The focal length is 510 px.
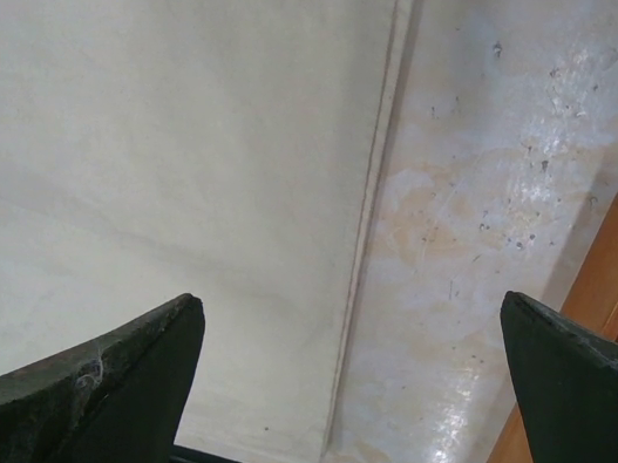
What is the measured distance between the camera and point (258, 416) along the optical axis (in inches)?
13.27

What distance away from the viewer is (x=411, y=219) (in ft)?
0.822

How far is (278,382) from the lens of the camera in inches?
12.56

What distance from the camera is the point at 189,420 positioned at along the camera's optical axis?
1.171 feet

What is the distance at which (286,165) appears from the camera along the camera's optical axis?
9.94 inches

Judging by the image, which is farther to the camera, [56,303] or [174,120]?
[56,303]

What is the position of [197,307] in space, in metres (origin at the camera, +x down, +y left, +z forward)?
(0.022, 0.031, 0.148)

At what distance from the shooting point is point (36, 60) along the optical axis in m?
0.261

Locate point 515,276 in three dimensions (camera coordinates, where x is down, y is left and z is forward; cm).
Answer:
(2.3, -10.6, 25.0)

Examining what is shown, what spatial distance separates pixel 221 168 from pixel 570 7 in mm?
174

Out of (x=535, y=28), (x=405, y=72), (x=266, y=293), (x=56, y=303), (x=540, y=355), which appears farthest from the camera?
(x=56, y=303)

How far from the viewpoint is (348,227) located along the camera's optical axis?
0.259 m

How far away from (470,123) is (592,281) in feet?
0.304

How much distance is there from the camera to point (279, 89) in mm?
236

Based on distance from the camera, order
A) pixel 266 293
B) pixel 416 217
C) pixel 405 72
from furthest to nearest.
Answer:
pixel 266 293
pixel 416 217
pixel 405 72

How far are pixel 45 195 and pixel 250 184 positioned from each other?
0.399ft

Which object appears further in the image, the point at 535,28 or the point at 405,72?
the point at 405,72

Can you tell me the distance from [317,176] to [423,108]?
6.1 cm

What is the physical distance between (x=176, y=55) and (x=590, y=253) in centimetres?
21.8

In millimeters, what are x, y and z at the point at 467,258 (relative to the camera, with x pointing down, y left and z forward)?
(14, -81, 253)

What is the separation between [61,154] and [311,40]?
5.91 inches

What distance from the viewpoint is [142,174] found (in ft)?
0.903
